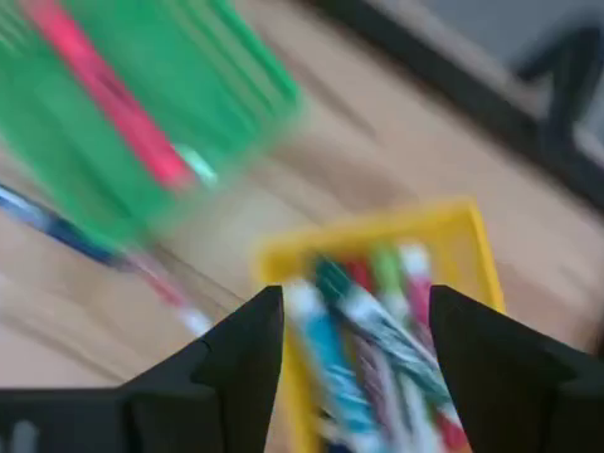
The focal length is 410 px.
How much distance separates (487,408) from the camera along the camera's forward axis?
75 mm

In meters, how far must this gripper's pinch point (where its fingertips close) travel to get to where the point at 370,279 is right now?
0.12

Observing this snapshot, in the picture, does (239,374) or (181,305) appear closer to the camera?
(239,374)

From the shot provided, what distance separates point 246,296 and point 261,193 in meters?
0.06

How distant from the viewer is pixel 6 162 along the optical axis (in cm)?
22.1

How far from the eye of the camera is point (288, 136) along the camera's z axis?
0.25 meters

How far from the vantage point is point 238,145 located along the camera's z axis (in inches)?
9.43

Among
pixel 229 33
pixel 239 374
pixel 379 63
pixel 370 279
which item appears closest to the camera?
pixel 239 374

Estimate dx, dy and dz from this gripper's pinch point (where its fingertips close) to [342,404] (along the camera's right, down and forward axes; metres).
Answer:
(0.005, 0.068, 0.089)

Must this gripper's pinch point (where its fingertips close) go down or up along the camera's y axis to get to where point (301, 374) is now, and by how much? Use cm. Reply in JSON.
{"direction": "down", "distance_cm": 5.3}

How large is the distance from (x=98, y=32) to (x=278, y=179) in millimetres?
131

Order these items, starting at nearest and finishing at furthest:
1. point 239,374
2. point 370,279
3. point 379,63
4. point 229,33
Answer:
1. point 239,374
2. point 229,33
3. point 370,279
4. point 379,63

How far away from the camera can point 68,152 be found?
0.697ft

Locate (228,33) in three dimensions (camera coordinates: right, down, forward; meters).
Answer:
(-0.036, -0.095, 0.202)

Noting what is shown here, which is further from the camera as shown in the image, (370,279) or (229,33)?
(370,279)

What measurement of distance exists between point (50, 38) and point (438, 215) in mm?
218

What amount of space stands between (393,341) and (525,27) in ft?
0.93

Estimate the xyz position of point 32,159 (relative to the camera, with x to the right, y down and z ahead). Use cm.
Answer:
(-11.4, -2.8, 17.6)

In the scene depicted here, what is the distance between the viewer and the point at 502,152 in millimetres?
269

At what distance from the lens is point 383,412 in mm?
205

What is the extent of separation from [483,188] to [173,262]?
19.9 cm

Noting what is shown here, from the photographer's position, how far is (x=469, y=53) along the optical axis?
263mm

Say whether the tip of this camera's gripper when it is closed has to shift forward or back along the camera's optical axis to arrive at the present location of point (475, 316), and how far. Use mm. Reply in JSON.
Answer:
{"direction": "back", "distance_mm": 26}

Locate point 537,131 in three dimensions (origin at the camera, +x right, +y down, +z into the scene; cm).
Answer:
(14.8, -6.0, 25.0)

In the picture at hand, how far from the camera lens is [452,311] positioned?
3.49 inches

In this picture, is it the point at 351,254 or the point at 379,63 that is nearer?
the point at 351,254

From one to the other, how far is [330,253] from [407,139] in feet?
0.34
